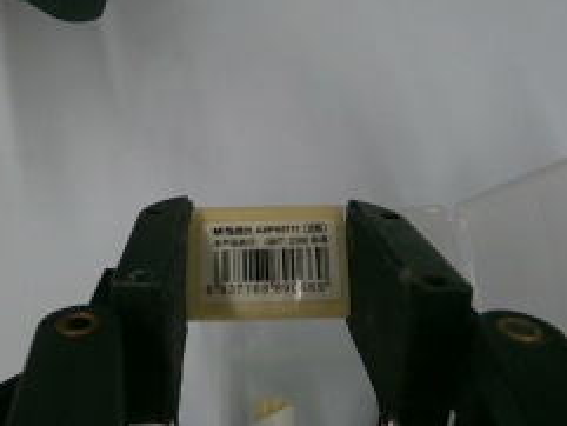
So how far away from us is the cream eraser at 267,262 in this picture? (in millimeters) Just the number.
88
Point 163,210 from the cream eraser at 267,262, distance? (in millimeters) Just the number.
20
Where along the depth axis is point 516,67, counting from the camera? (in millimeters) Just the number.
213
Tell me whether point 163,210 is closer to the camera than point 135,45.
yep
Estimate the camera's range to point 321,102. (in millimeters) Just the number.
200
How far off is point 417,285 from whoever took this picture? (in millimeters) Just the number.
68
